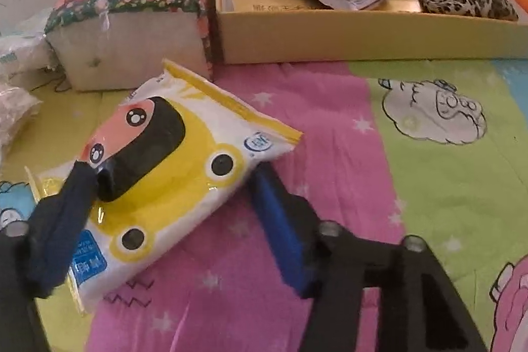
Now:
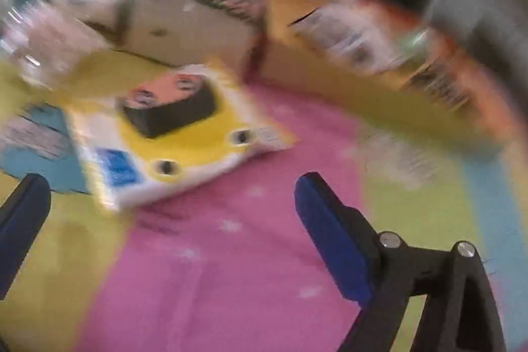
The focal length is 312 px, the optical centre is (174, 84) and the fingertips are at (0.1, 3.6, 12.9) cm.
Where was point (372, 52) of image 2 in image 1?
out of view
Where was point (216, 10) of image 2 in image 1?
[140, 13]
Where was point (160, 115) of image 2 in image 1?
[114, 170]
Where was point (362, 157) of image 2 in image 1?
[386, 124]
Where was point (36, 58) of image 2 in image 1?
out of view
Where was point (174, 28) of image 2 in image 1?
[104, 52]
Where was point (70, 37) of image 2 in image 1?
out of view
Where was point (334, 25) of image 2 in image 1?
out of view
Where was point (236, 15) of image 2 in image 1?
[166, 8]
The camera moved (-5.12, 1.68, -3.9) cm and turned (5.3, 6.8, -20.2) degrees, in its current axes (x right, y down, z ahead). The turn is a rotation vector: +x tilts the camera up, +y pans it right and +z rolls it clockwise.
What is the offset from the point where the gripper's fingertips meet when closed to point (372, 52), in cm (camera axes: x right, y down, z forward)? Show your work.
Same point in image 1: out of view, so can't triangulate
Depth ≈ 22.6 cm
Right of the camera ≈ 16.9 cm
Down from the camera ≈ -2.7 cm
Offset = (right, down, depth) − fingertips = (16.9, -2.7, 22.6) − (0.1, 3.6, 12.9) = (16.8, -6.3, 9.7) cm
Between the fingers? no
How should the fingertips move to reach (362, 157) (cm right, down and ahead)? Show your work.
Same point in image 1: (386, 124)
Lens distortion: large, but it has little effect on this depth
With the camera's turn undone = (386, 124) rotated by (-5.3, -6.8, 20.2) degrees = (311, 212)
Parallax in y = 212 − 157 = 55 px
Pixels from centre = 212 − 84 = 128 px
Depth = (focal length × move down − pixels from centre × move ahead) ÷ parallax = (312 × 1.68 − 128 × (-3.9)) ÷ 55 = (524.16 − (-499.2)) ÷ 55 = 1023.36 ÷ 55 = 18.6 cm
Right of the camera ≈ 13.3 cm
Down from the camera ≈ 5.1 cm
Offset = (right, down, depth) − fingertips = (13.3, 5.1, 18.6) − (0.1, 3.6, 12.9) = (13.2, 1.5, 5.7) cm
Between the fingers? no
